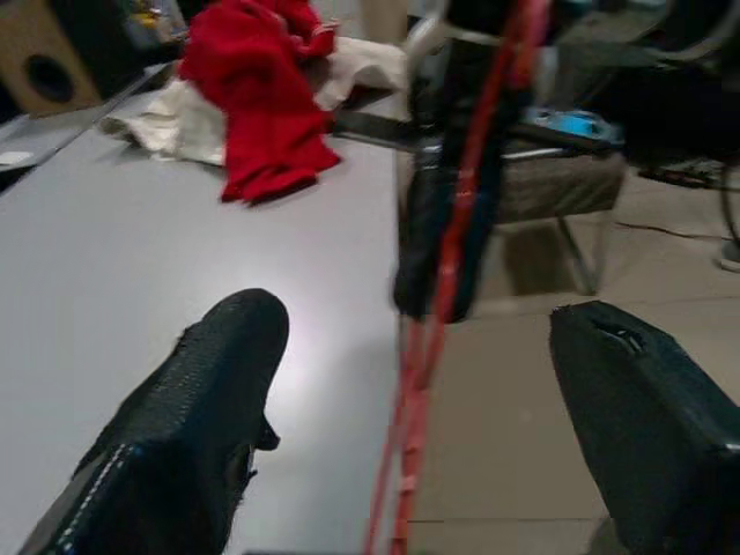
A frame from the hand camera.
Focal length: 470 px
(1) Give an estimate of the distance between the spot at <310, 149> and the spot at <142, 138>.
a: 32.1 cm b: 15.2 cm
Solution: a
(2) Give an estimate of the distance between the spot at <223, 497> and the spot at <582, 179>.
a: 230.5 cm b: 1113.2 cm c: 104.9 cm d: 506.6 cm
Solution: c
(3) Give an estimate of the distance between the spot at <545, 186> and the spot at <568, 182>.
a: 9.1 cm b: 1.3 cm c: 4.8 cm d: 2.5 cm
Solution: c
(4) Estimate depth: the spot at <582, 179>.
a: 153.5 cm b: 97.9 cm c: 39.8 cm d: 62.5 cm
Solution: b
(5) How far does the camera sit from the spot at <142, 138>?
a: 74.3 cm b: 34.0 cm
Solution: a
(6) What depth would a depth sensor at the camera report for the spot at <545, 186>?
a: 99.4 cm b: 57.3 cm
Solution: a
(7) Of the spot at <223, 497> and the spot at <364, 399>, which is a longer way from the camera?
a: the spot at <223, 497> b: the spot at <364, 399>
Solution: b
